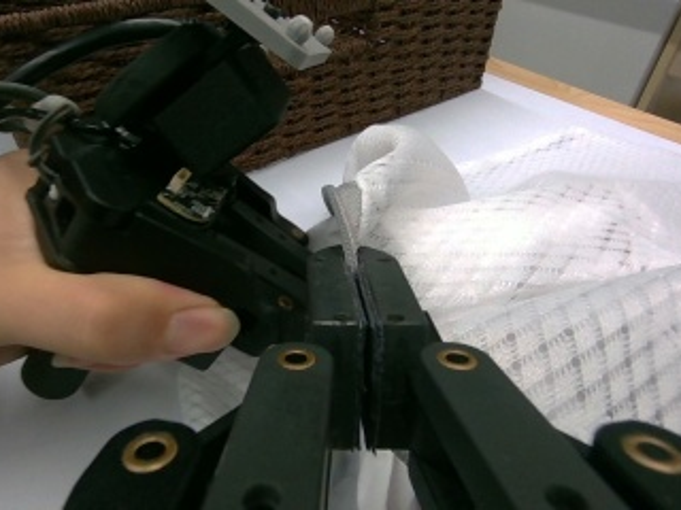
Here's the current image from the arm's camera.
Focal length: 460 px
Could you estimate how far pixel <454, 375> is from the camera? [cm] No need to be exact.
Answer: 7 cm
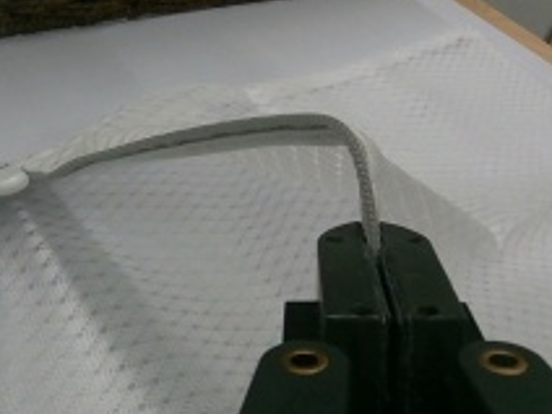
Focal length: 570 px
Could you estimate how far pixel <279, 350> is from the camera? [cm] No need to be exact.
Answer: 7 cm
